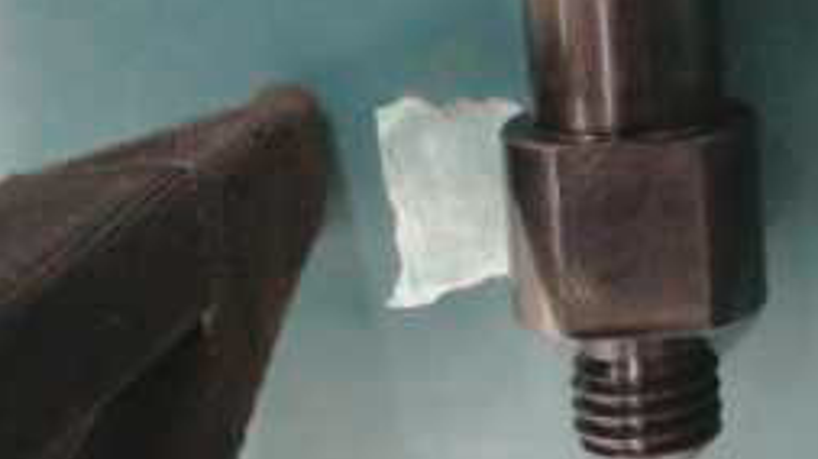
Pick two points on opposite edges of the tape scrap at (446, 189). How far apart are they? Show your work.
Real span ~ 1.6 cm
Edges: (446, 105), (446, 295)
Span in the image = 295 - 105 = 190 px
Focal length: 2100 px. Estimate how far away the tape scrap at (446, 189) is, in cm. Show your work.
Distance = focal length * real span / span in the image = 2100 * 1.6 / 190 = 17.7 cm
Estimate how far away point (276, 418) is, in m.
0.171
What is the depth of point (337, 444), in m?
0.172
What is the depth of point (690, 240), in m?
0.161
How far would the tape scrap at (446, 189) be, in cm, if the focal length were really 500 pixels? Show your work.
Distance = focal length * real span / span in the image = 500 * 1.6 / 190 = 4.2 cm
